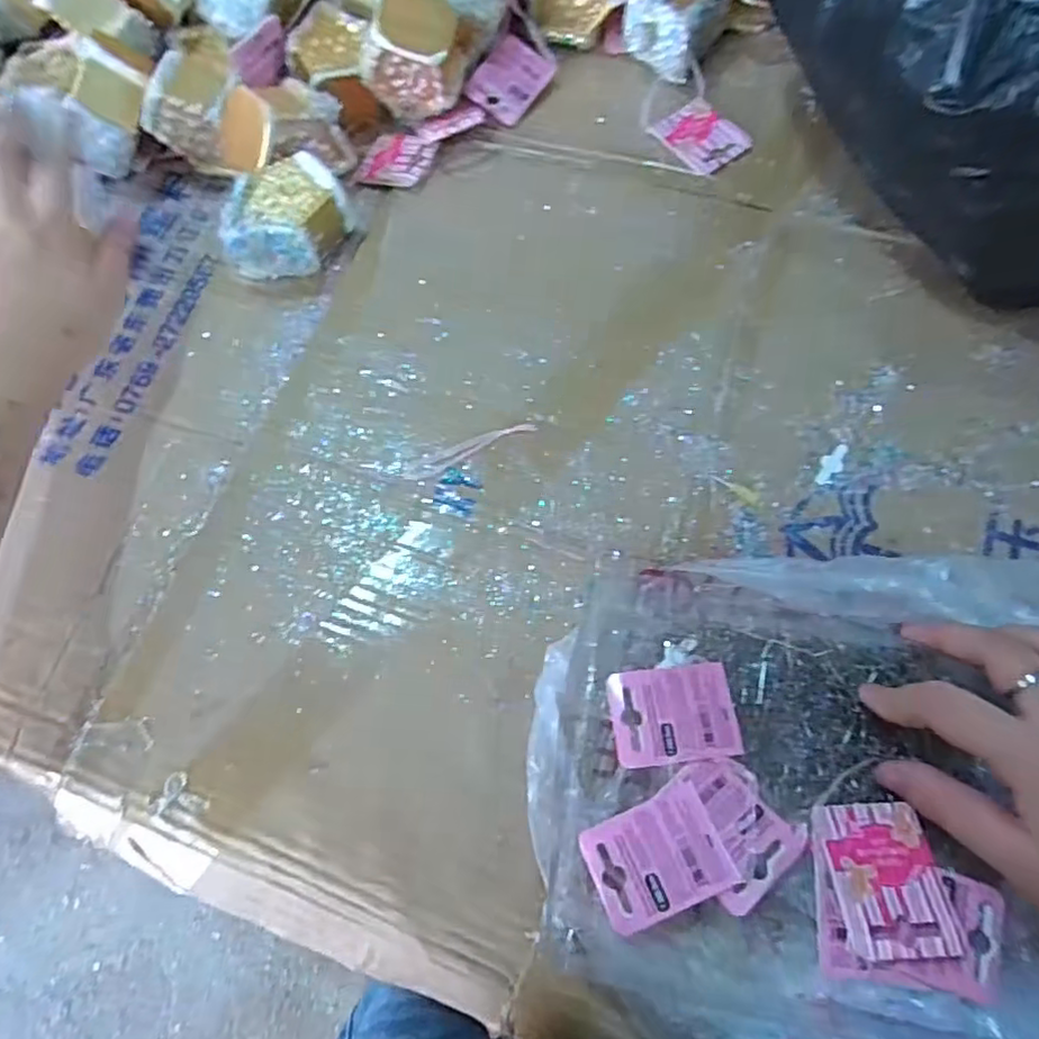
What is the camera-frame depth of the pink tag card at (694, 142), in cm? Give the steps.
Opposite edges: (672, 112), (729, 164)
True size across the line of sight ≈ 5.5 cm
Size in the image = √((729 - 672)² + (164 - 112)²) = 77 px
Focal length ≈ 680 px
Distance = focal length · true size / size in the image = 680 · 5.5 / 77 = 48.6 cm
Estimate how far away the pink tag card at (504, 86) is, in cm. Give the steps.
Opposite edges: (545, 54), (492, 119)
True size across the line of sight ≈ 6.3 cm
Size in the image = √((545 - 492)² + (119 - 54)²) = 84 px
Distance = focal length · true size / size in the image = 680 · 6.3 / 84 = 51.0 cm
